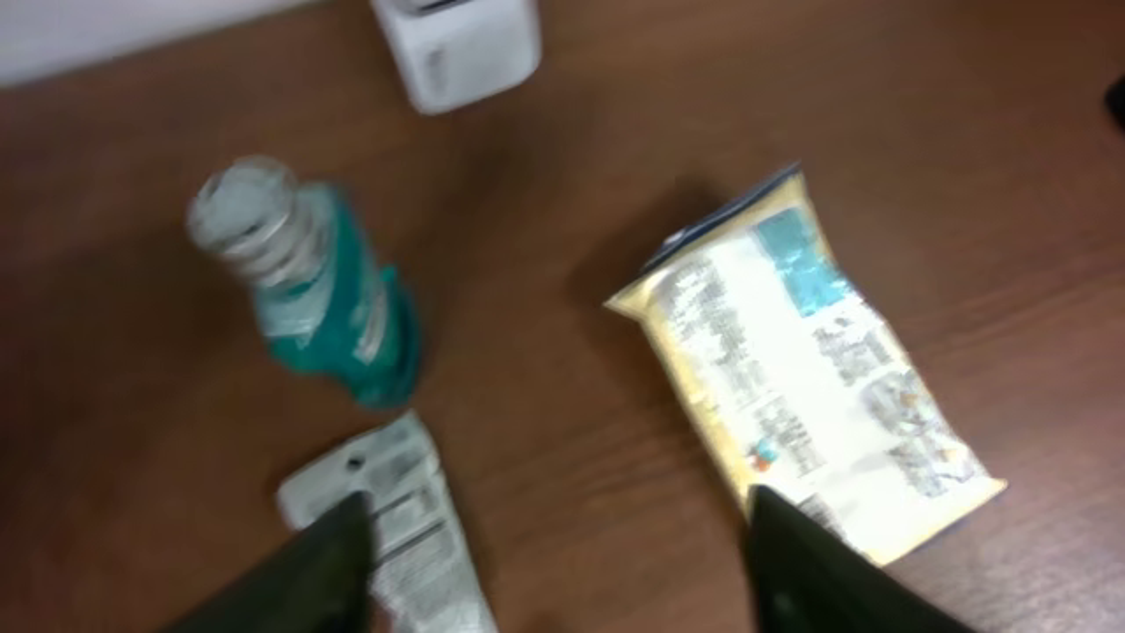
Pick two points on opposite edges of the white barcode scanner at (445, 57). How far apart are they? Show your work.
Real size ≈ 9.6 cm
Endpoints: (394, 57), (538, 57)
Size in the image = 538 - 394 = 144 px
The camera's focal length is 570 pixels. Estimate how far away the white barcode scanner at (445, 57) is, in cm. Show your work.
Depth = focal length · real size / size in the image = 570 · 9.6 / 144 = 38.0 cm
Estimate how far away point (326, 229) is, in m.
0.21
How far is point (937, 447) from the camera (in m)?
0.30
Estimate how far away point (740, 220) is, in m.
0.32
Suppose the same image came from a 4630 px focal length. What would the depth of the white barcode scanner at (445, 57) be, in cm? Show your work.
Depth = focal length · real size / size in the image = 4630 · 9.6 / 144 = 308.7 cm
